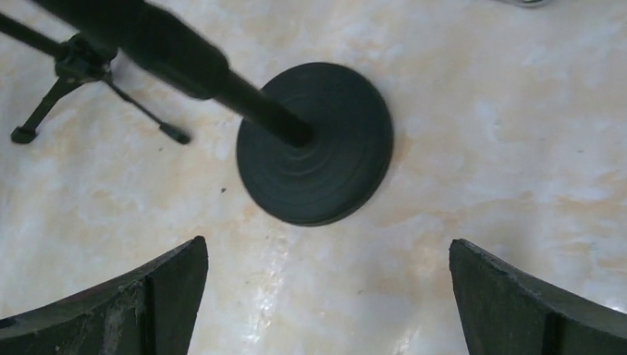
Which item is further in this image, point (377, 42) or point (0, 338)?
point (377, 42)

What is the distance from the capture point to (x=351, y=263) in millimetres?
244

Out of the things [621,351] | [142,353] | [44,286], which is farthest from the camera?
[44,286]

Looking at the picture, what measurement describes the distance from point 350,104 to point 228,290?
0.496ft

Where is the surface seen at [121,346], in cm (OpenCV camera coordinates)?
(-4.3, 3.8, 9.0)

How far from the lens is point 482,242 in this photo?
21.4 centimetres

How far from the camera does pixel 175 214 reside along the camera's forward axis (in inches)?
12.33

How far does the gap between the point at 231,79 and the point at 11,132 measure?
34.0cm

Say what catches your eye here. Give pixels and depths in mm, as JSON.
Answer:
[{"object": "round-base stand", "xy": [316, 147], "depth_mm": 251}]

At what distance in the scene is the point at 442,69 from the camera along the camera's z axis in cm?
24.5

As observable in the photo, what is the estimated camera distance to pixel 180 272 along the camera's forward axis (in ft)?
0.407

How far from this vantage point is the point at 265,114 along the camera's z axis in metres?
0.211

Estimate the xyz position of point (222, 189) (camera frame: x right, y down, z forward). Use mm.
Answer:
(-66, 9, 299)

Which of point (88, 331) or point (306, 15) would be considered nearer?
point (88, 331)

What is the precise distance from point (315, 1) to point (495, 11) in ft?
0.416

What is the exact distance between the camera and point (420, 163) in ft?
0.783

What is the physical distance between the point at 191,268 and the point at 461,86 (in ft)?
0.612

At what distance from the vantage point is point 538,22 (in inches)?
8.88
